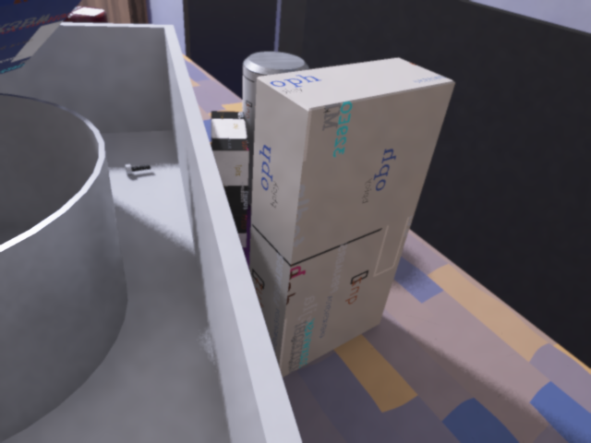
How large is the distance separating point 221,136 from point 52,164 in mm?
124

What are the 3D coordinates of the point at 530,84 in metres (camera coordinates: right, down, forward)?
(0.294, -0.172, 0.546)

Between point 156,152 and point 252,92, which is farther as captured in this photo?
point 156,152

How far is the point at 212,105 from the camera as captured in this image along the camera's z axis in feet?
1.981

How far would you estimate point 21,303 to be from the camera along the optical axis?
19.5 centimetres

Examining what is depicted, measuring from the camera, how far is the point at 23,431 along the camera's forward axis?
232mm

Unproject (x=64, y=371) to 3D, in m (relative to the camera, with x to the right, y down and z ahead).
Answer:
(-0.126, 0.081, 0.237)

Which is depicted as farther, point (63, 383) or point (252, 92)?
point (252, 92)

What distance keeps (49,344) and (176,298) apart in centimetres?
10.3

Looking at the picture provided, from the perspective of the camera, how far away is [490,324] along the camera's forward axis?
1.072 feet

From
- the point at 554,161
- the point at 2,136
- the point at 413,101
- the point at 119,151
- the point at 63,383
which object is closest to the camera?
the point at 413,101

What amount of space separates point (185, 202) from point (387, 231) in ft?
0.741

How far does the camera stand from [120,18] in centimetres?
130.3

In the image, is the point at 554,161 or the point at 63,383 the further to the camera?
the point at 554,161

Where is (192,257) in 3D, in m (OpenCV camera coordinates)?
(-0.083, 0.029, 0.352)

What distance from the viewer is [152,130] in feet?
1.704

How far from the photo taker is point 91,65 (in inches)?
18.04

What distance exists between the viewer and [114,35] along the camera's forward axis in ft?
1.469

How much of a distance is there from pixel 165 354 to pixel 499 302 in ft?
0.834

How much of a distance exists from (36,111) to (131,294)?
0.463 feet

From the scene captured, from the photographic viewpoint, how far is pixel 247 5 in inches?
100.89

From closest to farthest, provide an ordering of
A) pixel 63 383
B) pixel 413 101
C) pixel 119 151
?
pixel 413 101, pixel 63 383, pixel 119 151

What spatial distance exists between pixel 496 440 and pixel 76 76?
492mm
